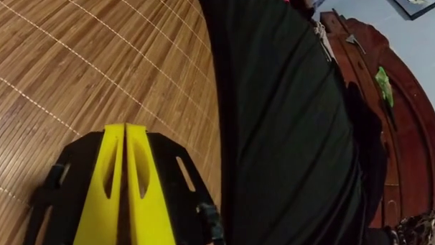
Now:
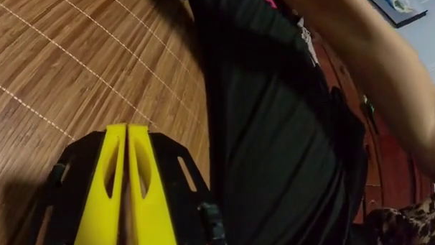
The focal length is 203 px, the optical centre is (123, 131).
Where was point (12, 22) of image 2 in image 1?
[20, 25]
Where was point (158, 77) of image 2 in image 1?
[165, 74]
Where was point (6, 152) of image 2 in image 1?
[14, 145]
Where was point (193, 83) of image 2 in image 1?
[202, 79]
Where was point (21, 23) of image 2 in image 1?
[29, 25]
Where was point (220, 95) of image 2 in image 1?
[231, 91]
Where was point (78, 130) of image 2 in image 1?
[83, 125]
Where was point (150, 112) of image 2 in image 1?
[156, 108]
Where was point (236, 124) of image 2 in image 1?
[247, 120]
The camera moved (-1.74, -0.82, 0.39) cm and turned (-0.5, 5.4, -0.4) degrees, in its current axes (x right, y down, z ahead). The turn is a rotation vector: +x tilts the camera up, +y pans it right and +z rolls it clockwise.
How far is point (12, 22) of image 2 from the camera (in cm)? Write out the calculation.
Match in image 1: (20, 25)
Lens distortion: too large to triangulate
Depth ≈ 19.6 cm
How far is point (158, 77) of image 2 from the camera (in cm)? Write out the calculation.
Match in image 1: (165, 74)
Lens distortion: small
Corrected for the turn = (165, 74) rotated by (0.5, -5.4, 0.4) degrees = (146, 73)
Shift in x = 146 - 158 = -12 px
Pixels from centre = 146 - 123 = 23 px
Depth = (focal length * move right - pixels from centre * move ahead) / shift = (203 * (-1.74) - 23 * 0.39) / (-12) = (-353.22 - 8.97) / (-12) = -362.19 / (-12) = 30.2 cm
